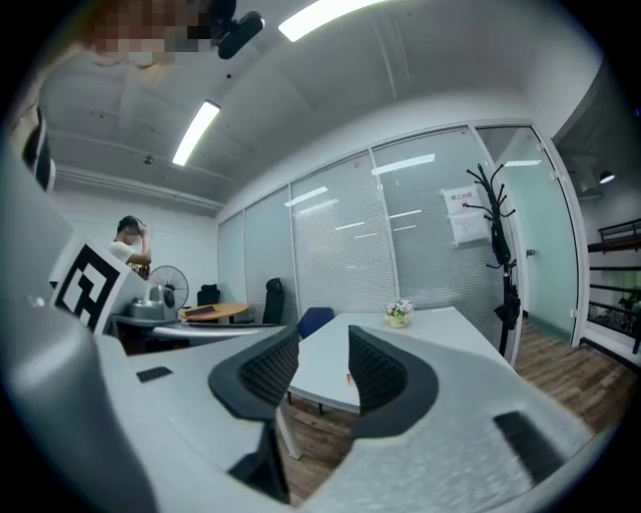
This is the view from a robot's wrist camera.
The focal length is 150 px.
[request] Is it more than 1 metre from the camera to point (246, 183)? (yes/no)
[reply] Yes.
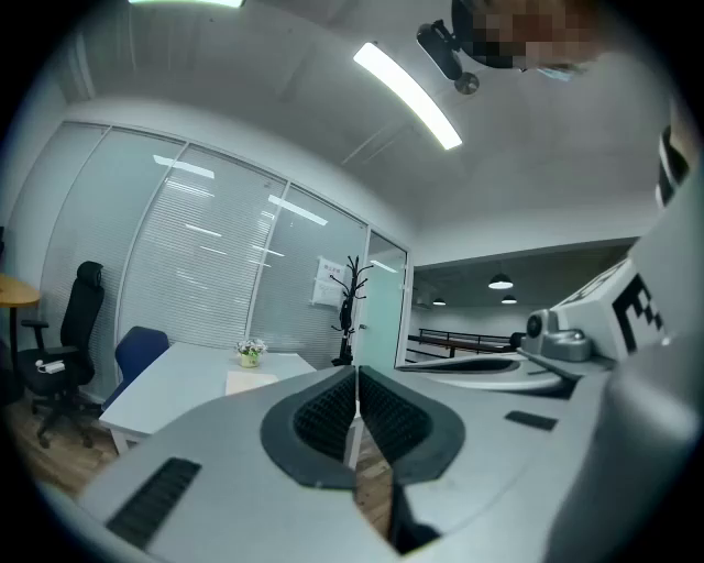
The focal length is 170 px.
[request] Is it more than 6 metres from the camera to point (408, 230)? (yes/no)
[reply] No.
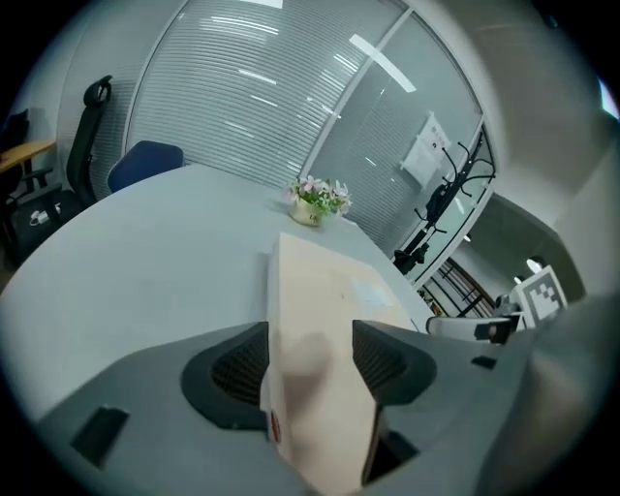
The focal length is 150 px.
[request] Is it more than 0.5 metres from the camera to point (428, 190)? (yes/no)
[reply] Yes.
